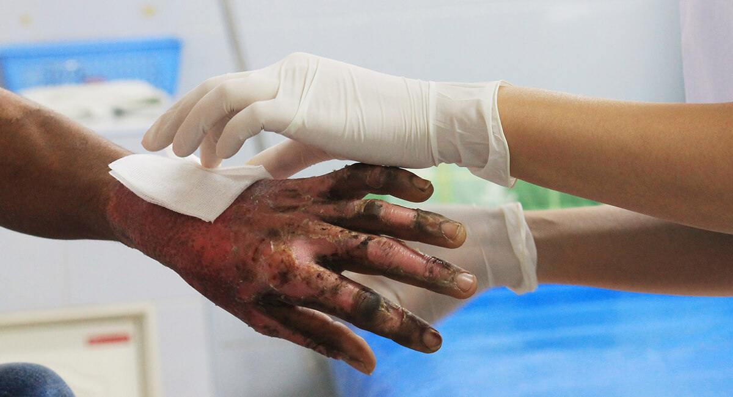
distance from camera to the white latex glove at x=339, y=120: 46.3 centimetres
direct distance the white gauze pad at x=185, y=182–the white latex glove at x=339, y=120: 9.2 centimetres
